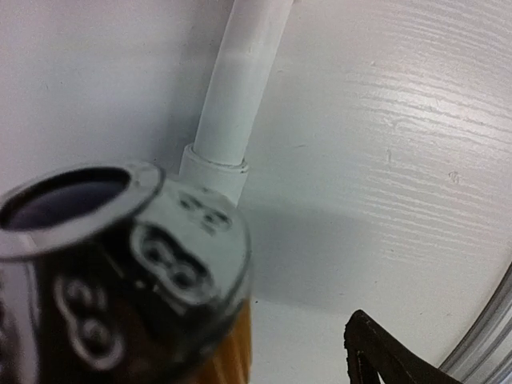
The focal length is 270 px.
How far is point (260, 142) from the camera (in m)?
0.143
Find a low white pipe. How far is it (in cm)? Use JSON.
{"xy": [257, 22], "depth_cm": 9.8}
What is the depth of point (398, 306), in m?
0.148
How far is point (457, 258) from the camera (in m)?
0.127
